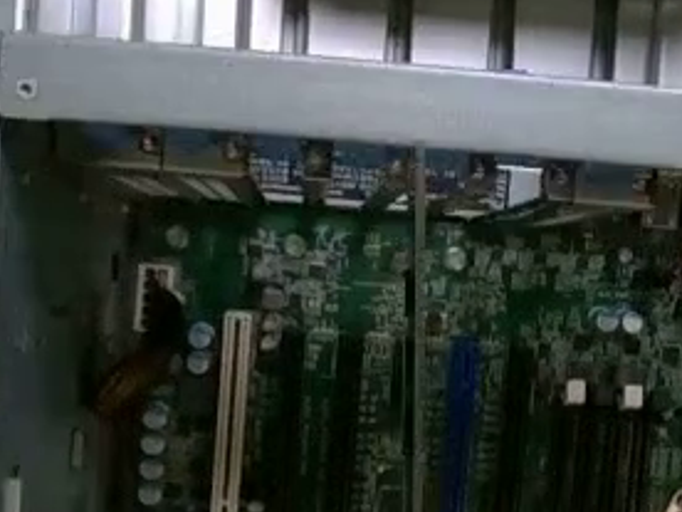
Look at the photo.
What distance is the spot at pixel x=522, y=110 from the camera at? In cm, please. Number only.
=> 20.4
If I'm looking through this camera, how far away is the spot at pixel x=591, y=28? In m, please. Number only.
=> 0.376
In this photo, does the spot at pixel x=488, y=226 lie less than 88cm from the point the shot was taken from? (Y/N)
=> Y
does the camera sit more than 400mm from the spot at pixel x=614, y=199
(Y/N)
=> N
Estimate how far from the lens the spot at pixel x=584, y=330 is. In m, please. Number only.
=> 0.359
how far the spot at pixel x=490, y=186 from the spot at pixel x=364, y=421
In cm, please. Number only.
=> 13.2
